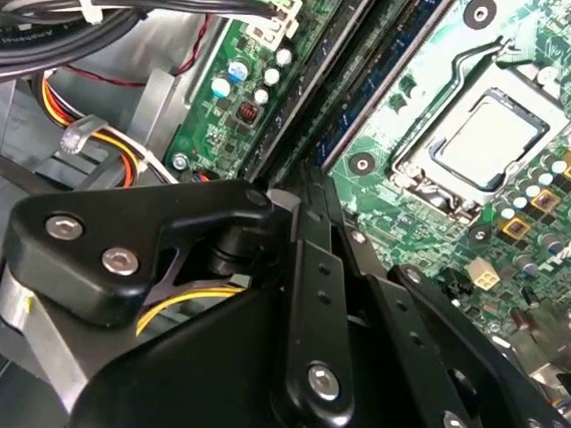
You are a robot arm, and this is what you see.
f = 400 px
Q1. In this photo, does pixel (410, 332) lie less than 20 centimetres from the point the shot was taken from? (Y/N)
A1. Y

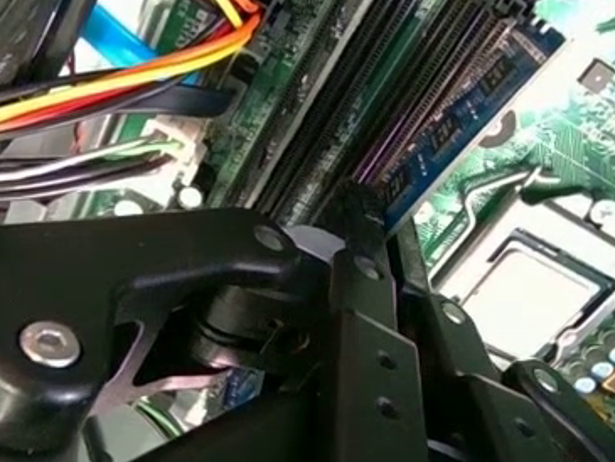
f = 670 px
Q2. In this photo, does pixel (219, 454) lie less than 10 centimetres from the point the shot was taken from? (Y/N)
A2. Y

